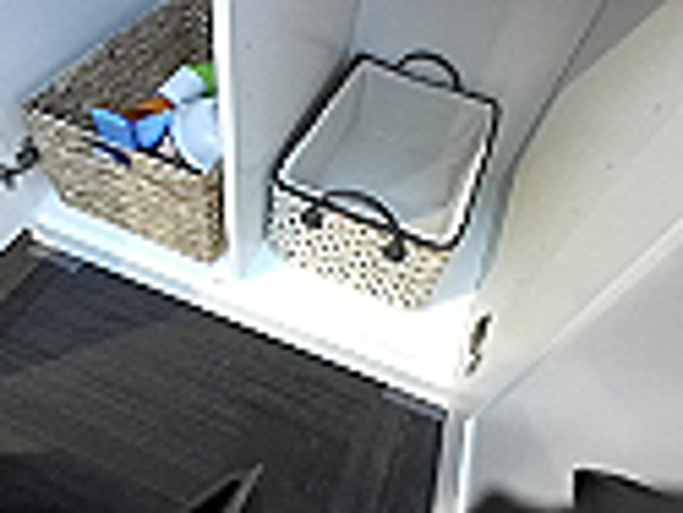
1. How far away from the viewer does the white-lined basket at (374, 177) sit?
Around 94.6 cm.
2. Need to know if the spot at (581, 210) is further from the camera than the spot at (336, 253).
No.
3. What's nearer the camera in this picture, the spot at (35, 95) or the spot at (144, 248)?
The spot at (35, 95).
4. If you stretched a string from the spot at (144, 248) straight to the white-lined basket at (374, 177), how long would it be?
Around 44.6 cm.
5. So how far is the spot at (363, 406) from the spot at (336, 253)?
Around 26.1 cm.
